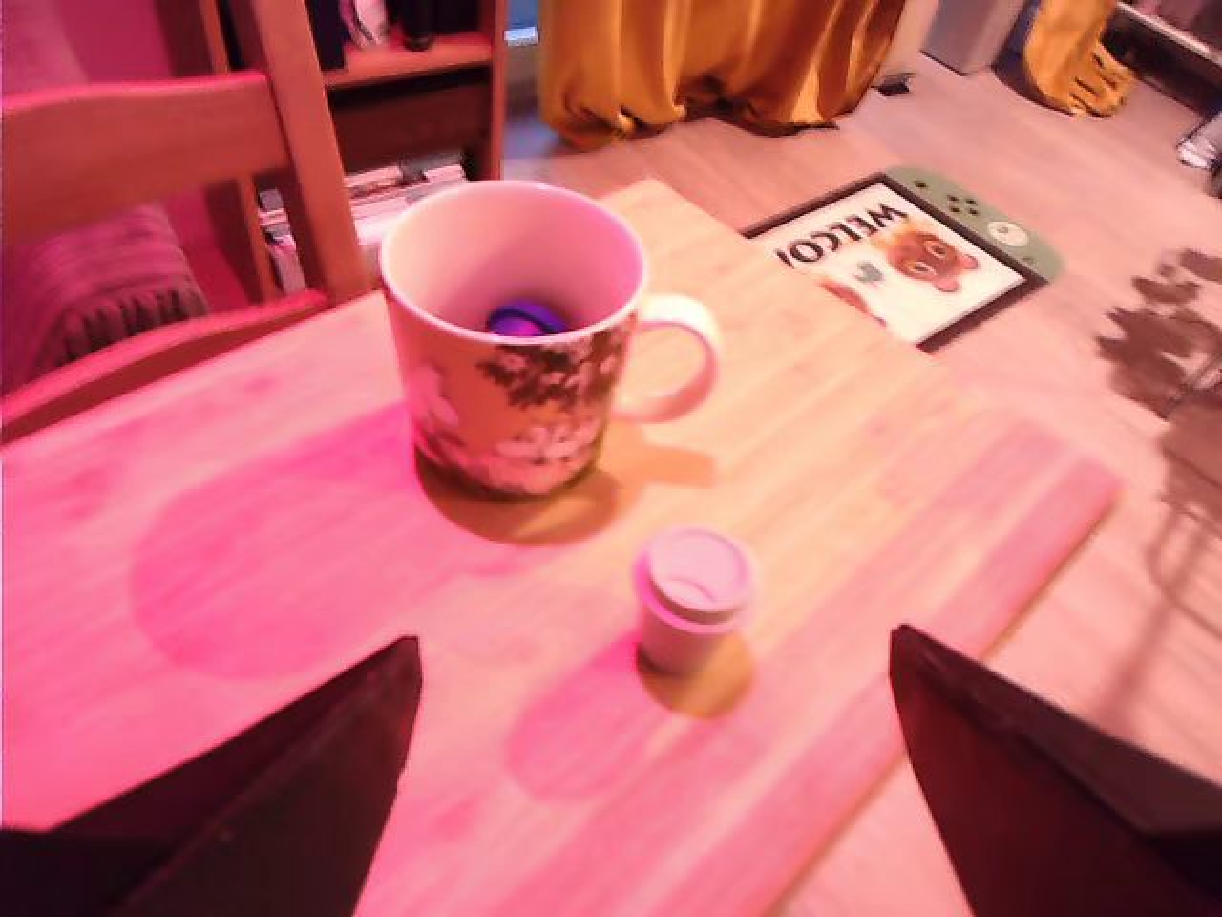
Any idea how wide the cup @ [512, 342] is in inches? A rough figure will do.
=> 4 inches
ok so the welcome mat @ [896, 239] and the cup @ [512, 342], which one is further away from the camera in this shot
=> the welcome mat
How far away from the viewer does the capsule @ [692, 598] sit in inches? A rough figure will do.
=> 9 inches
